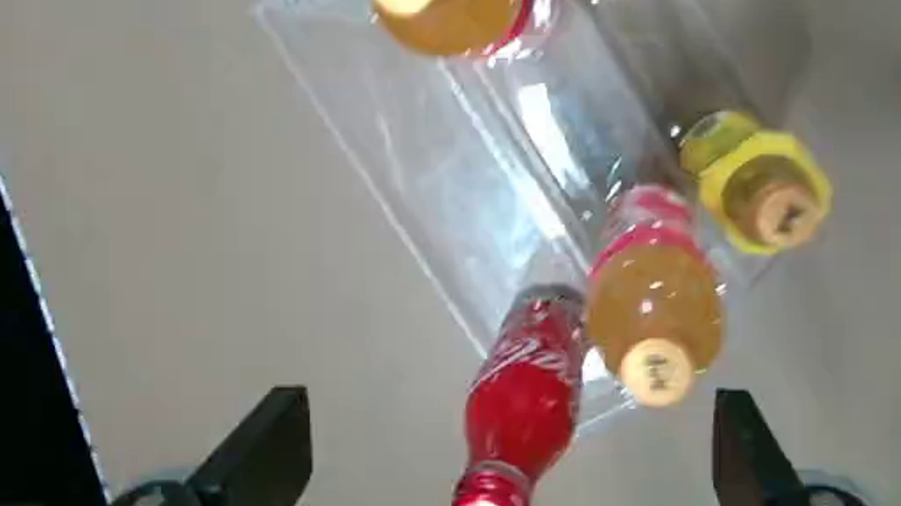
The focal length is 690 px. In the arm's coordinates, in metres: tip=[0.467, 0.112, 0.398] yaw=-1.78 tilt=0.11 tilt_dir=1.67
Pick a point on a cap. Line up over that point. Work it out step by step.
Cap: at (654, 372)
Going straight down, the gripper lands at: (606, 160)
Gap right in the picture ~ 0.034 m
Gap up in the picture ~ -0.043 m
Picture right, in the arm's axes = (cos(yaw), sin(yaw)) = (cos(-1.78), sin(-1.78)) = (-0.208, -0.978)
Picture up, in the arm's axes = (-sin(yaw), cos(yaw)) = (0.978, -0.208)
Move = gap right * picture right + gap up * picture up = 0.034 * (-0.208, -0.978) + (-0.043) * (0.978, -0.208) = (-0.049, -0.024) m
New position = tip + move = (0.467, 0.112) + (-0.049, -0.024) = (0.418, 0.088) m
Distance to move = sqrt((-0.049)**2 + (-0.024)**2) = 0.055 m
Lined up before moving (within 0.02 m)? 0.055 >= 0.02, so no
